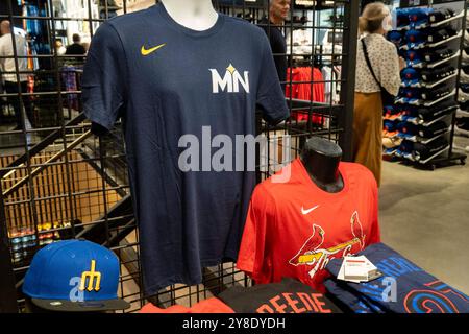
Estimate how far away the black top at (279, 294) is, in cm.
107.7
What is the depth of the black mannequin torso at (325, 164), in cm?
141.7
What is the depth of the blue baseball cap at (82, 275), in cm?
113.1
